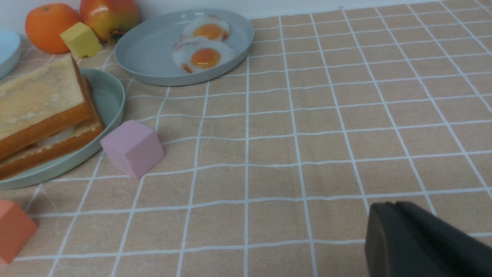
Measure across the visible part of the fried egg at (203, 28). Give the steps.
Physical span ~ 6.9 cm
Endpoints: (184, 28), (230, 28)
Span in the image = 230 - 184 = 46 px
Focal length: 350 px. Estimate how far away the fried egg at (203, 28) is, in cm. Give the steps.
Distance from the camera = focal length * physical span / span in the image = 350 * 6.9 / 46 = 52.5 cm
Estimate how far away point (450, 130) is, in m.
0.33
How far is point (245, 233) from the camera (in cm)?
26.7
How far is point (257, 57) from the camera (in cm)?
45.5
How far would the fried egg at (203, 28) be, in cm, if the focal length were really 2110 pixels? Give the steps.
Distance from the camera = focal length * physical span / span in the image = 2110 * 6.9 / 46 = 316.5 cm
